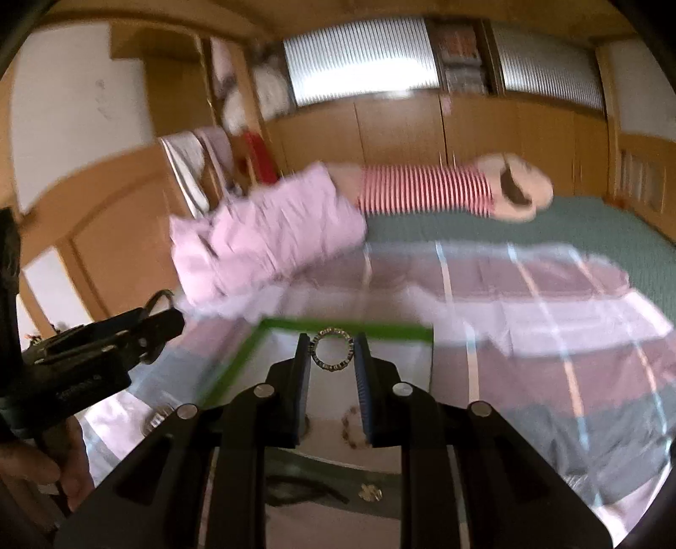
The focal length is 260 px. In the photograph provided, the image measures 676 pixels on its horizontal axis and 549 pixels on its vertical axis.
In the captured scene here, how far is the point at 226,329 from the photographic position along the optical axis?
20.32 inches

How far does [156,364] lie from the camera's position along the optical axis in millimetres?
442

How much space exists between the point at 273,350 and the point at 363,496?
0.289m

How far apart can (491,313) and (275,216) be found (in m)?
0.577

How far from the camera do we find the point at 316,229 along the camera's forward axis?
0.673 m

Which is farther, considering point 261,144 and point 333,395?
point 261,144

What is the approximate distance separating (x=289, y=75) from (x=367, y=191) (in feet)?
2.544

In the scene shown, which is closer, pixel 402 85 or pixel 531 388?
pixel 531 388

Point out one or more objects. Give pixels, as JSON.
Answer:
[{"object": "small beaded silver ring-shaped bracelet", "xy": [332, 350]}]

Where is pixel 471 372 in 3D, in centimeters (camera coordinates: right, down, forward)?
(20.0, 14.2, 32.2)

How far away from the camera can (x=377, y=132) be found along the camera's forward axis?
103.1 centimetres

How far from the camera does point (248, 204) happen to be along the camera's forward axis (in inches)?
27.72

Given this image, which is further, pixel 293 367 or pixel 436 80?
pixel 436 80

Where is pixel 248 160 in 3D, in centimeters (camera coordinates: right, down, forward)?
(-38.6, -51.3, 104.4)

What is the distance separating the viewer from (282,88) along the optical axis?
3.290 feet

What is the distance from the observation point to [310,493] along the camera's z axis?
21.8 centimetres

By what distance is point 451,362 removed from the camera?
1.147ft

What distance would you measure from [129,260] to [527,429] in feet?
2.804
